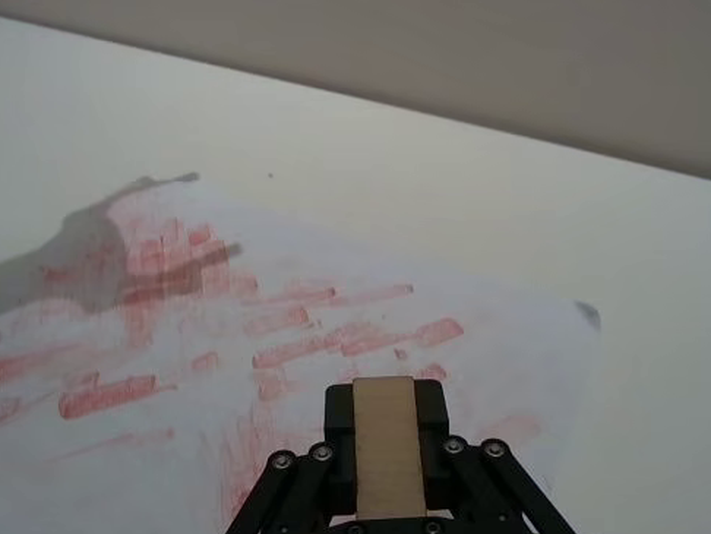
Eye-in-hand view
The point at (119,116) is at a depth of 16.8 in.
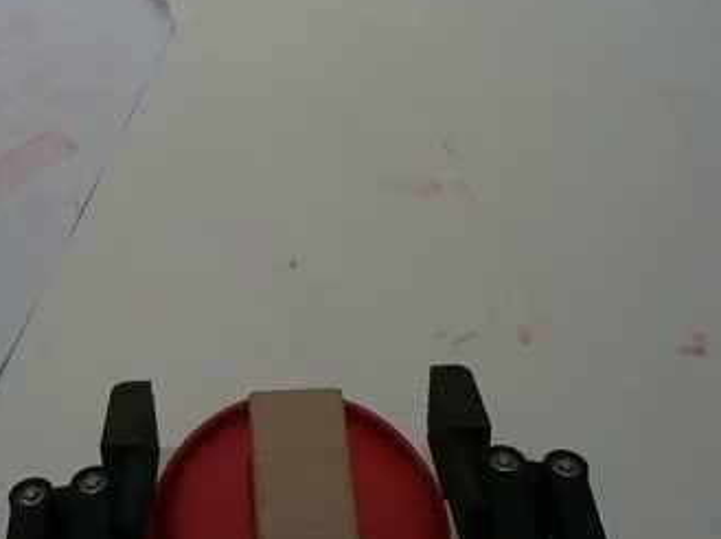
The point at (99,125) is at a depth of 10.0 in.
